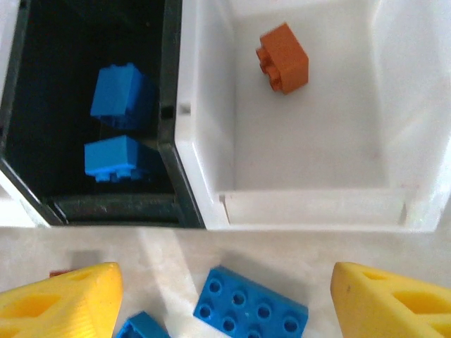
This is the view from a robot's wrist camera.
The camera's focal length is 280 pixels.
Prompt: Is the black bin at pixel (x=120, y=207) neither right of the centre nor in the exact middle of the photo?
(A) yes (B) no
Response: (A)

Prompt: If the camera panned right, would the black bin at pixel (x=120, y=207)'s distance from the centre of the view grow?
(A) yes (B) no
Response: (A)

